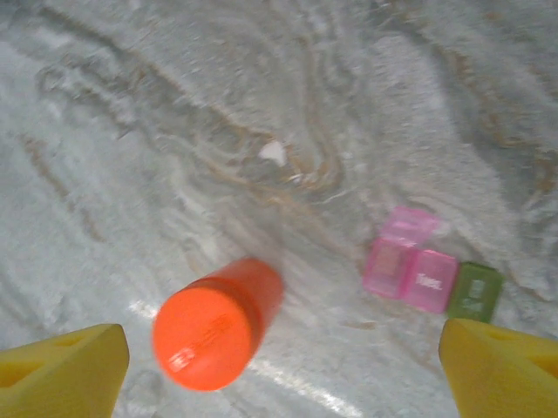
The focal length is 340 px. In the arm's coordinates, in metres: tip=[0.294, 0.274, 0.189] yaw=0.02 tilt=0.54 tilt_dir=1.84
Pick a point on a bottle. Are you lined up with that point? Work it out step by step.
Bottle: pixel (214, 326)
Spot straight below the gripper: (315, 272)
Offset right in the picture ≈ -0.042 m
Offset up in the picture ≈ -0.013 m
Picture right, in the arm's axes = (cos(yaw), sin(yaw)) = (cos(0.02), sin(0.02)) = (1.000, 0.020)
Picture up, in the arm's axes = (-sin(yaw), cos(yaw)) = (-0.020, 1.000)
Move = offset right × picture right + offset up × picture up = -0.042 × (1.000, 0.020) + (-0.013) × (-0.020, 1.000) = (-0.042, -0.014) m
New position = tip + move = (0.294, 0.274) + (-0.042, -0.014) = (0.252, 0.260) m
Distance to move = √((-0.042)² + (-0.014)²) = 0.044 m
Lined up (within 0.02 m)? 0.044 ≥ 0.02, so no
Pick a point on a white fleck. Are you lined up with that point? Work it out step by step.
White fleck: pixel (273, 152)
Spot straight below the gripper: (315, 272)
Offset right in the picture ≈ -0.031 m
Offset up in the picture ≈ 0.095 m
Picture right, in the arm's axes = (cos(yaw), sin(yaw)) = (cos(0.02), sin(0.02)) = (1.000, 0.020)
Picture up, in the arm's axes = (-sin(yaw), cos(yaw)) = (-0.020, 1.000)
Move = offset right × picture right + offset up × picture up = -0.031 × (1.000, 0.020) + 0.095 × (-0.020, 1.000) = (-0.033, 0.094) m
New position = tip + move = (0.294, 0.274) + (-0.033, 0.094) = (0.261, 0.368) m
Distance to move = √((-0.033)² + 0.094²) = 0.100 m
Lined up (within 0.02 m)? 0.100 ≥ 0.02, so no
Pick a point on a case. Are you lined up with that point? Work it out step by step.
Case: pixel (426, 279)
Spot straight below the gripper: (315, 272)
Offset right in the picture ≈ 0.076 m
Offset up in the picture ≈ -0.003 m
Picture right, in the arm's axes = (cos(yaw), sin(yaw)) = (cos(0.02), sin(0.02)) = (1.000, 0.020)
Picture up, in the arm's axes = (-sin(yaw), cos(yaw)) = (-0.020, 1.000)
Move = offset right × picture right + offset up × picture up = 0.076 × (1.000, 0.020) + (-0.003) × (-0.020, 1.000) = (0.076, -0.001) m
New position = tip + move = (0.294, 0.274) + (0.076, -0.001) = (0.370, 0.273) m
Distance to move = √(0.076² + (-0.001)²) = 0.076 m
Lined up (within 0.02 m)? 0.076 ≥ 0.02, so no
